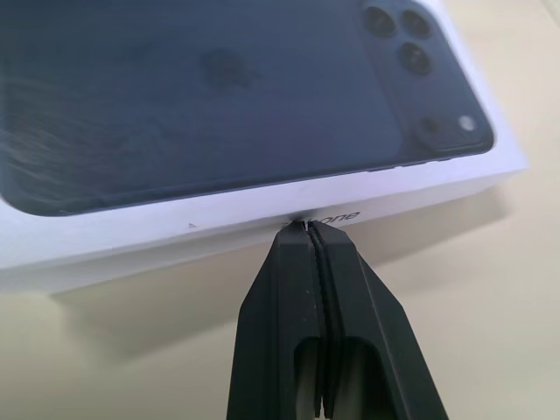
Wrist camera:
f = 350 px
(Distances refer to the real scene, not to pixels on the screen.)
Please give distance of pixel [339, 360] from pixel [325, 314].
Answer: roughly 0.8cm
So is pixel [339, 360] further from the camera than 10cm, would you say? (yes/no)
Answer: No.
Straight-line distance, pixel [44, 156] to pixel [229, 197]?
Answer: Straight line: 4.2cm.
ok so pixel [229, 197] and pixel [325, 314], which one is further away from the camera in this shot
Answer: The more distant is pixel [229, 197].
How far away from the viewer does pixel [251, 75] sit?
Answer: It's about 9.7cm away.
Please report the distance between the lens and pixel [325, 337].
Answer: Looks like 6.1cm.
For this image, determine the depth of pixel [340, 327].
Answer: Looks like 6.0cm.
